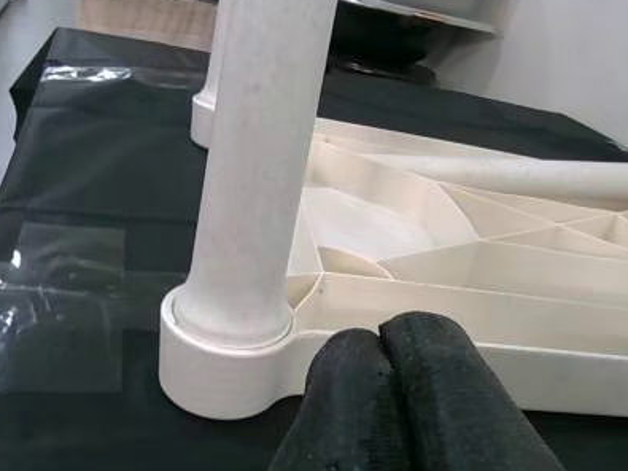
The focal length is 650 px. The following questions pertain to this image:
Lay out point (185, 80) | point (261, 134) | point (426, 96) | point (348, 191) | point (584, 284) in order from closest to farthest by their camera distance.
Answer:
point (261, 134) < point (584, 284) < point (348, 191) < point (185, 80) < point (426, 96)

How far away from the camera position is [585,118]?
0.963 m

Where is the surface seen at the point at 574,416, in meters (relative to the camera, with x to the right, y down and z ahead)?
(0.119, 0.083, 0.286)

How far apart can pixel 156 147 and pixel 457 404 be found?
0.463m

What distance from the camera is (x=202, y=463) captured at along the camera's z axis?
22.4 cm

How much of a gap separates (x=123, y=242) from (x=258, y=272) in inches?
6.14

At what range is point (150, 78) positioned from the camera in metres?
0.661

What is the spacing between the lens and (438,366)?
0.075 metres

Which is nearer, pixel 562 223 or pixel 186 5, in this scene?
pixel 562 223

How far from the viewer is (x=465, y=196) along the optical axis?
44.0 cm

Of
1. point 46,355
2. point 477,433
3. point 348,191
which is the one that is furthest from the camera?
point 348,191

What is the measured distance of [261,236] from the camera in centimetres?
22.4

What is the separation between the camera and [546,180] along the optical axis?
49.3 cm

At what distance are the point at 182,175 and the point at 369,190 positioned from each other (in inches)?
5.21

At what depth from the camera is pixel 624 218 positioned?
481mm

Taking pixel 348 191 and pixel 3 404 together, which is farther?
pixel 348 191

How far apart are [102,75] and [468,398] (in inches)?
24.95

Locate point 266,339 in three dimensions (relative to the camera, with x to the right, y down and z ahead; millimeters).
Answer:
(-17, 38, 237)

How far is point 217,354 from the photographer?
8.98 inches

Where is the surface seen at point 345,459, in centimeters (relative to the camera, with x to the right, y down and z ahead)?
(0.3, 2.2, 6.2)

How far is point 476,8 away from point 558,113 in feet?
0.868

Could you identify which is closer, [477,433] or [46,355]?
[477,433]
